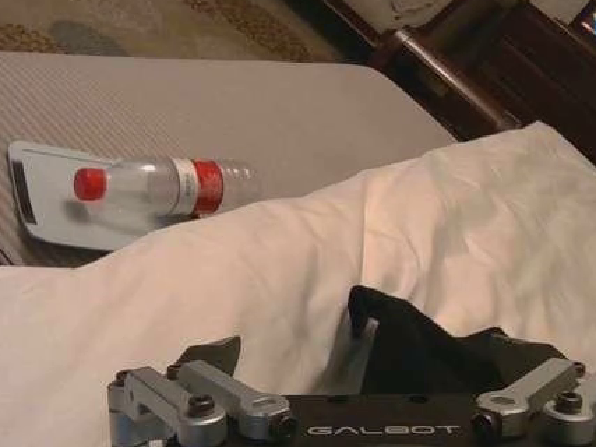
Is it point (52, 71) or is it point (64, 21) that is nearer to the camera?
point (52, 71)

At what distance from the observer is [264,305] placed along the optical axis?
321 millimetres

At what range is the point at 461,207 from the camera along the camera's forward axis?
0.658 meters

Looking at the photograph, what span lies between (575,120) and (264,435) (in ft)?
9.967

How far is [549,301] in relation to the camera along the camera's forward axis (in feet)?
1.964

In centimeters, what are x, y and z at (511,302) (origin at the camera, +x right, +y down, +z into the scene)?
(21.8, 8.0, 54.7)

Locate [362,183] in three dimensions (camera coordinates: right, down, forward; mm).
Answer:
(74, -45, 626)

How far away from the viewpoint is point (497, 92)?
2907 millimetres

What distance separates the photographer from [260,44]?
256.6 cm

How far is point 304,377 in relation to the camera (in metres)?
0.323

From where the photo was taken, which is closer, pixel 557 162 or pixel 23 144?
pixel 23 144

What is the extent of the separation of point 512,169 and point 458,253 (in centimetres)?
50.6

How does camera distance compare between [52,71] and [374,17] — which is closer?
[52,71]

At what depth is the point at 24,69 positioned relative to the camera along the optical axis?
0.695 metres

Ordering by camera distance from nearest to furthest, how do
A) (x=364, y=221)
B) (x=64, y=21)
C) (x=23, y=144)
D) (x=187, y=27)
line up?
(x=364, y=221), (x=23, y=144), (x=64, y=21), (x=187, y=27)

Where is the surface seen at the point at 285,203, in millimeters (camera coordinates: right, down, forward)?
(-9, -17, 468)

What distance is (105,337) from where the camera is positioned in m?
0.258

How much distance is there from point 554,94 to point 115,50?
84.45 inches

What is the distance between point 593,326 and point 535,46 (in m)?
2.524

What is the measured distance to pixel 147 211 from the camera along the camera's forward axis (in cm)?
58.8

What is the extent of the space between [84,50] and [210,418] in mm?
1780

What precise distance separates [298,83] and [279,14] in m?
2.078

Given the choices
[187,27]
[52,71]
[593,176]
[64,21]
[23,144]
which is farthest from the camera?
[187,27]
